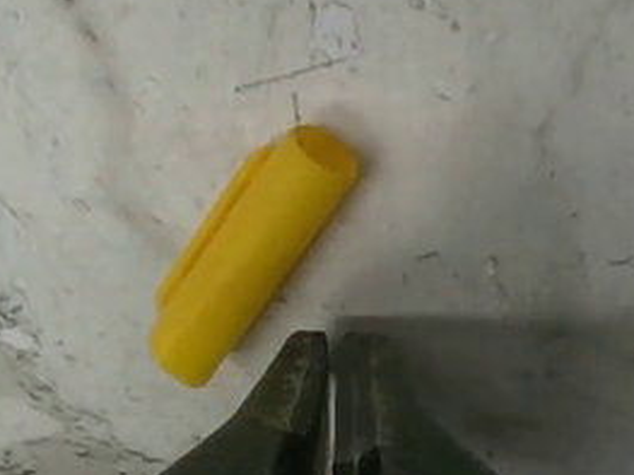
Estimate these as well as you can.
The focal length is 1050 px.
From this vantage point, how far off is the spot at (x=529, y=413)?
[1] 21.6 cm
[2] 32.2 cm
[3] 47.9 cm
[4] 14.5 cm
[4]
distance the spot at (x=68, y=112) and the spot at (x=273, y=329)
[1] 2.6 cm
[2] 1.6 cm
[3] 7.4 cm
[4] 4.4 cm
[4]
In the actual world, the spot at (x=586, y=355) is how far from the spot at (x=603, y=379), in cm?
0.4 cm.
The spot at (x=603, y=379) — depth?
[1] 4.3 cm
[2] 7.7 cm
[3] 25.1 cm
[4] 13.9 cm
[4]
